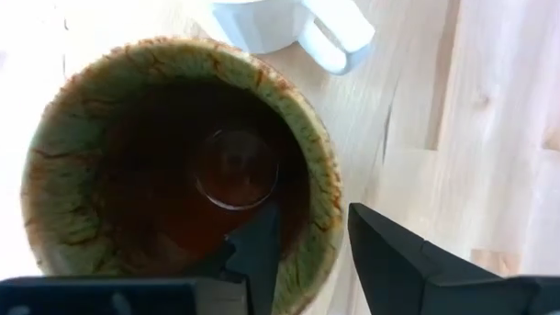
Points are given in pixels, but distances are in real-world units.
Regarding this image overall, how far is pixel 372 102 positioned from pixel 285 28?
83mm

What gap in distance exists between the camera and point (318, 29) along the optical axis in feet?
0.580

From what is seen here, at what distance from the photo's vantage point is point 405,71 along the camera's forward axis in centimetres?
24.5

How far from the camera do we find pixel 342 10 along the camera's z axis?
123 mm

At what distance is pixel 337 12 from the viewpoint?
0.123 m

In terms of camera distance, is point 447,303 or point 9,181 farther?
point 9,181

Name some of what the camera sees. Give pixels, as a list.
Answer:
- glossy brown-amber handled mug (176,169)

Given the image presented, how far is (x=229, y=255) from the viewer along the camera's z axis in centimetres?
6.6

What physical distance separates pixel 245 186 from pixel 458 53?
0.675ft

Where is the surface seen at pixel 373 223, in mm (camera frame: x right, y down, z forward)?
(27, 19, 84)

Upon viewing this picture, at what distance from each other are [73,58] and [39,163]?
8.20 inches

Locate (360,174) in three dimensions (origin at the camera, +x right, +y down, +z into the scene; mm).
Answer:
(56, 12, 207)

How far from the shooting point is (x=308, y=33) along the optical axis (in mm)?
174

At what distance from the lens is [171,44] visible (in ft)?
0.284

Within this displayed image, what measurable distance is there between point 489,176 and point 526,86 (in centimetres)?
8.1

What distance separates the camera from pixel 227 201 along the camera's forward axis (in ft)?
0.665

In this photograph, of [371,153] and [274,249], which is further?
[371,153]

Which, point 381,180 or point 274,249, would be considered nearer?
point 274,249
